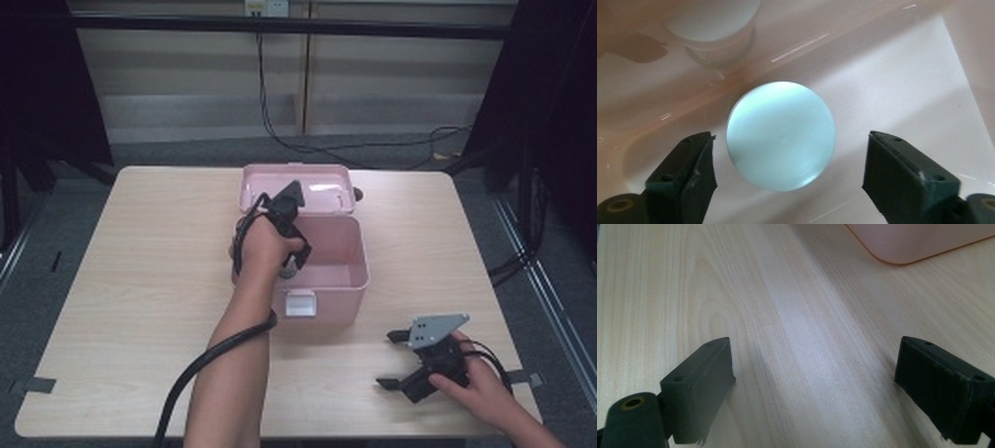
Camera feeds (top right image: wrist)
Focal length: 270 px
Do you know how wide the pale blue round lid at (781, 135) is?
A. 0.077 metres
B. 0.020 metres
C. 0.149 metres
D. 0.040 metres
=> D
